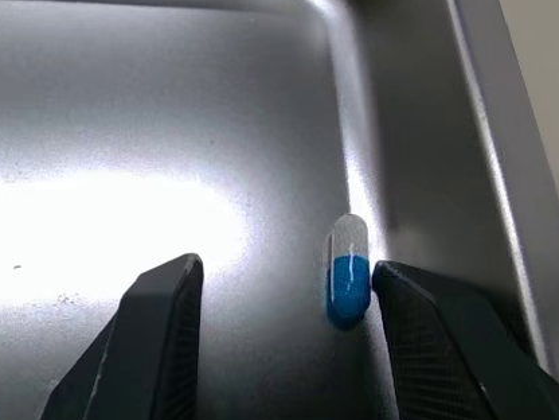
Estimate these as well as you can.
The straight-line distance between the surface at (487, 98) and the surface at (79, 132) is 9 cm.
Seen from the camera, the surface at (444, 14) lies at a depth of 11 cm.
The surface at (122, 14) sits 13 cm from the camera.
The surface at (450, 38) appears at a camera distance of 11 cm.
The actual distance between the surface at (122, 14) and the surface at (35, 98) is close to 3 cm.
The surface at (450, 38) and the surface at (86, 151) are 8 cm apart.
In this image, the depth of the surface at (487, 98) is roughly 11 cm.
